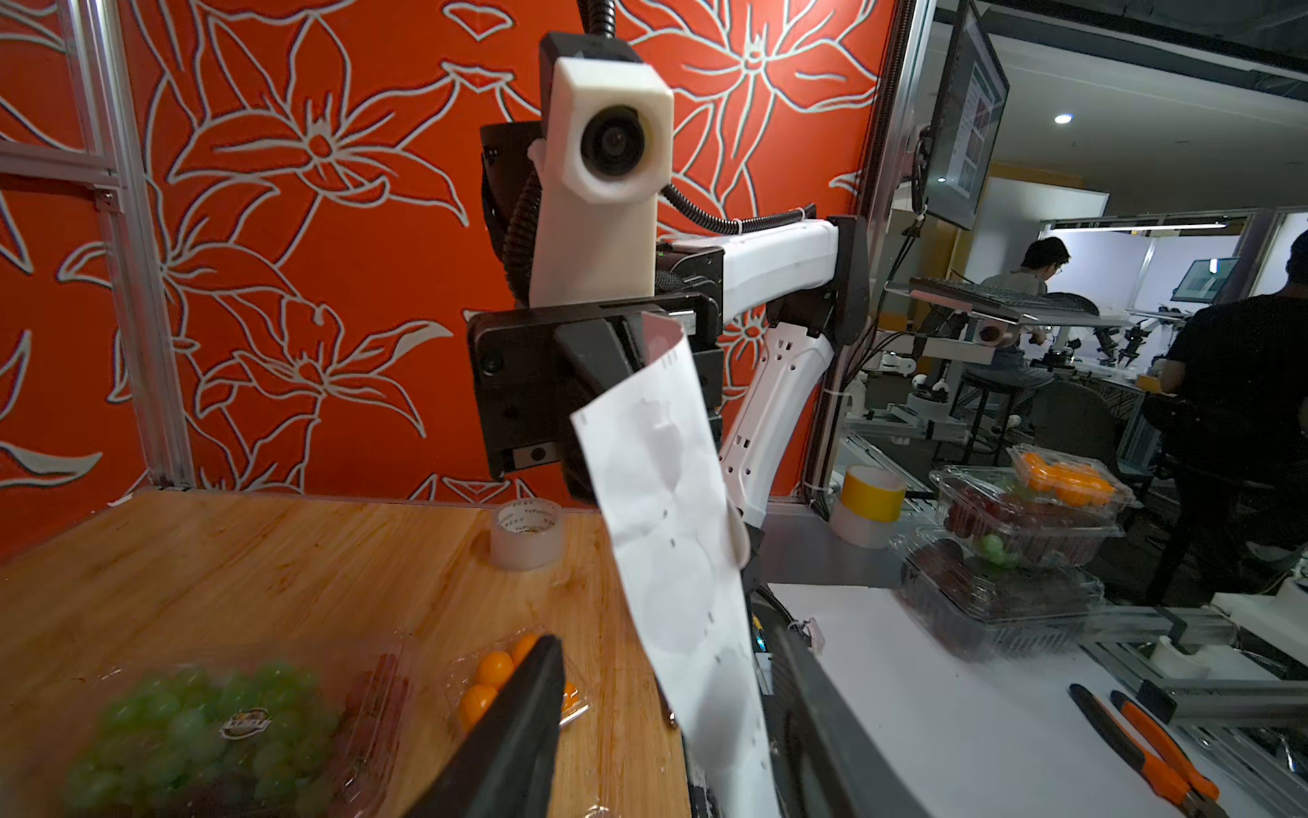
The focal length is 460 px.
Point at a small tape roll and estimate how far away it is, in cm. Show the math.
Location: (528, 521)
Edge pixels: (490, 534), (563, 534)
Size in the image = 563 - 490 = 73 px
True size ≈ 9.0 cm
Depth = focal length × true size / size in the image = 460 × 9.0 / 73 = 56.7 cm
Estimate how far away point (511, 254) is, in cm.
19.2
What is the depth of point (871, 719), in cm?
43.0
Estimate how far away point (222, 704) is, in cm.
29.8
